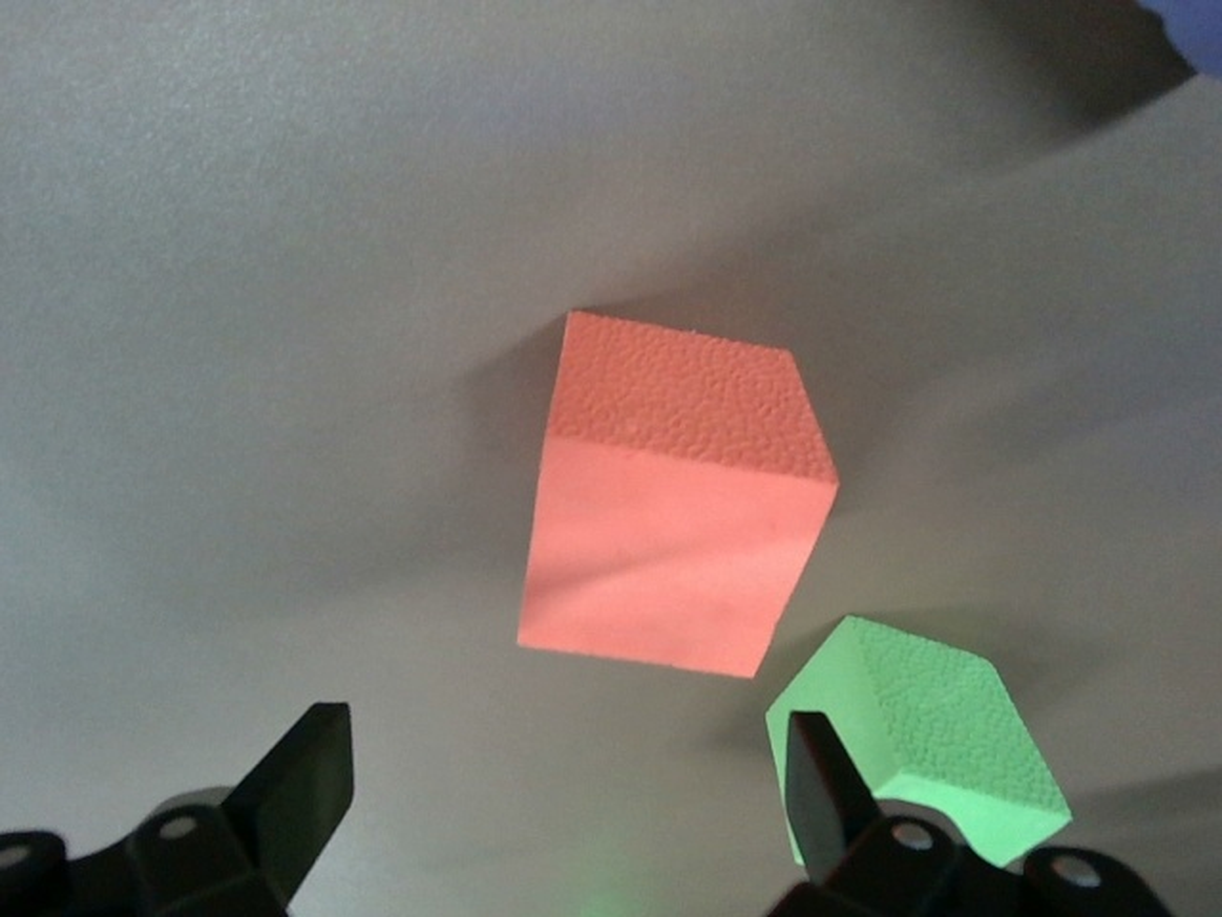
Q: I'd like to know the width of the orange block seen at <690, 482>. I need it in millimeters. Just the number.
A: 59
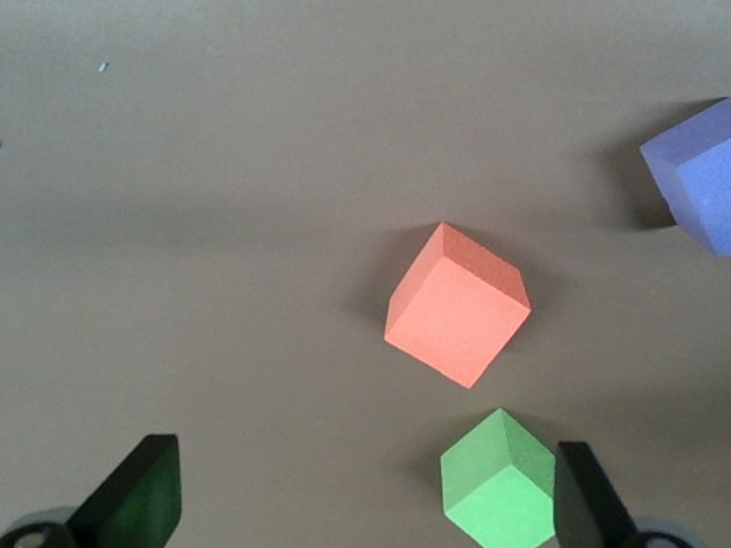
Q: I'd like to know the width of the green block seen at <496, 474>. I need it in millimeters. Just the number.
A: 83
